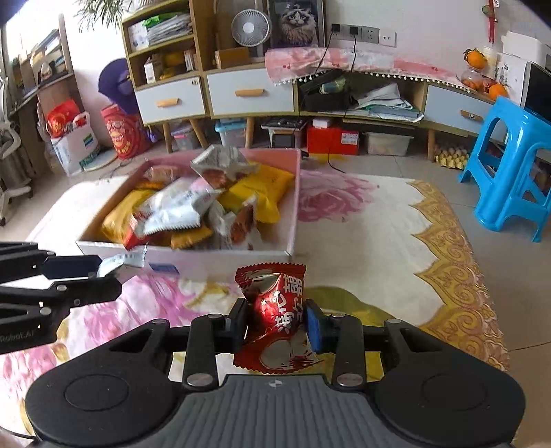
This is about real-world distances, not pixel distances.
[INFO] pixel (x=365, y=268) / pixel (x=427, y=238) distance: 9.8 cm
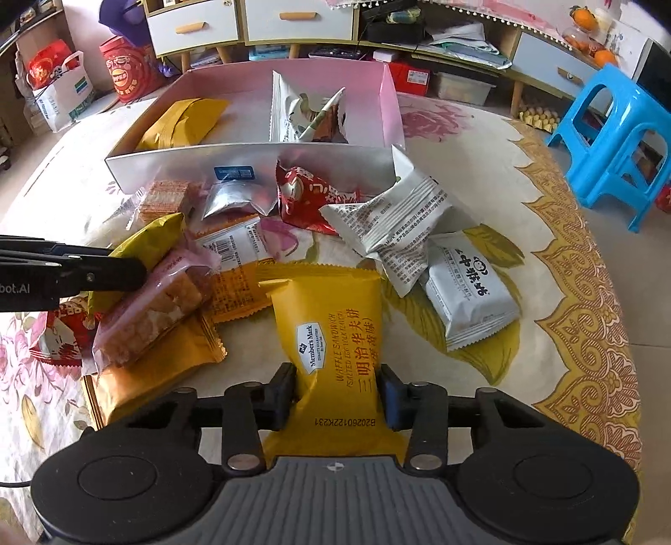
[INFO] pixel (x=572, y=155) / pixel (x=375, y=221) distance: 99.5 cm
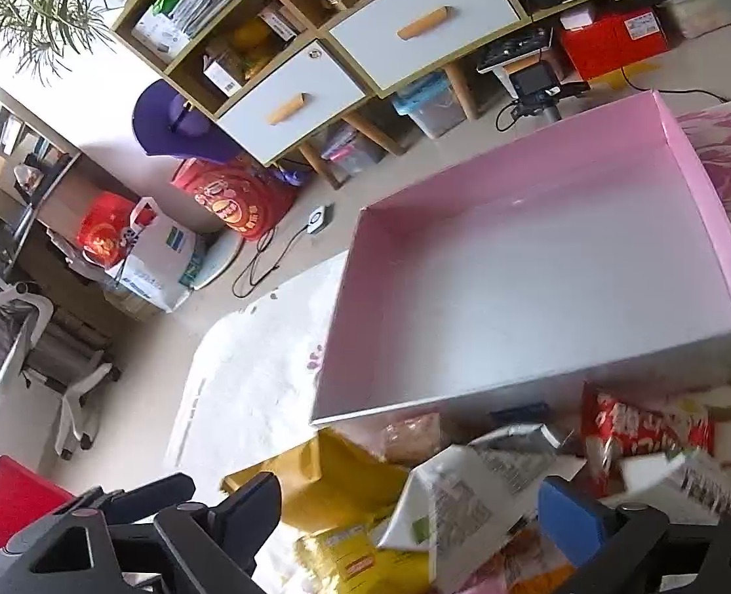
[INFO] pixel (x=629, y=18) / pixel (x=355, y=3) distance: 58.1 cm
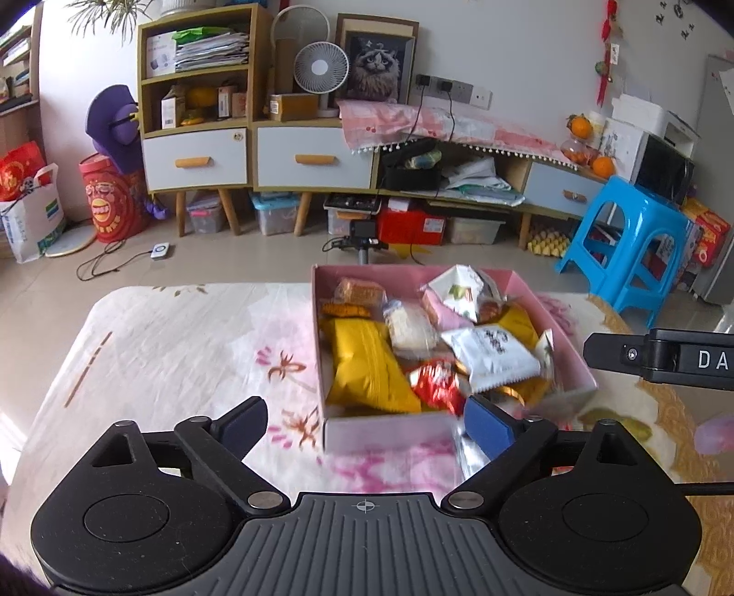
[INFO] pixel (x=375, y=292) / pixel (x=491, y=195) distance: 93.0 cm
